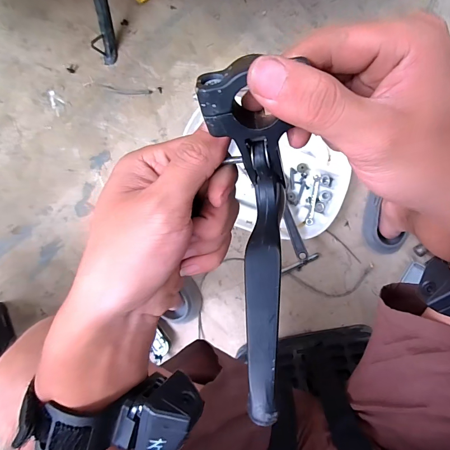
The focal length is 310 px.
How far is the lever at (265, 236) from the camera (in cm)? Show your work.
Opposite edges: (215, 72), (274, 423)
True size ≈ 17.2 cm
Size in the image = √((274 − 215)² + (423 − 72)²) = 356 px
Depth = focal length × true size / size in the image = 310 × 17.2 / 356 = 15.0 cm
